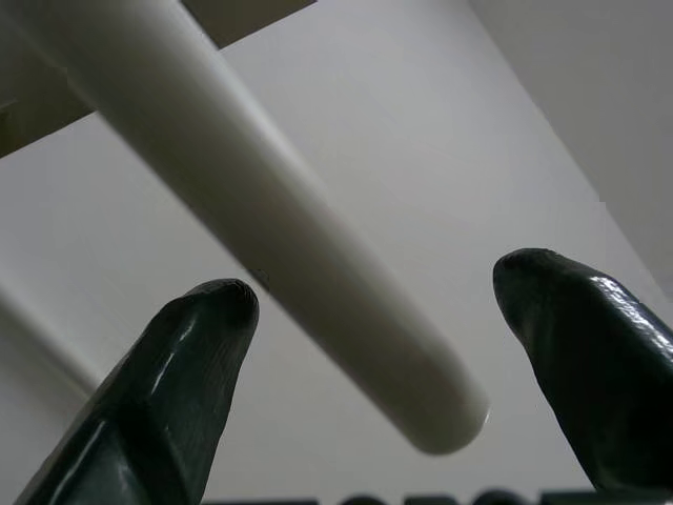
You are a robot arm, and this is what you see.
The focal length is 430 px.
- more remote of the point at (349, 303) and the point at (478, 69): point at (478, 69)
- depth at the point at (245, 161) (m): 0.076
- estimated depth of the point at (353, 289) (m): 0.085
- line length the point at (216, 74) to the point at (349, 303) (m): 0.050
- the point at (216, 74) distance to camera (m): 0.076
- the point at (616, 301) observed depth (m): 0.067
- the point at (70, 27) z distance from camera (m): 0.067
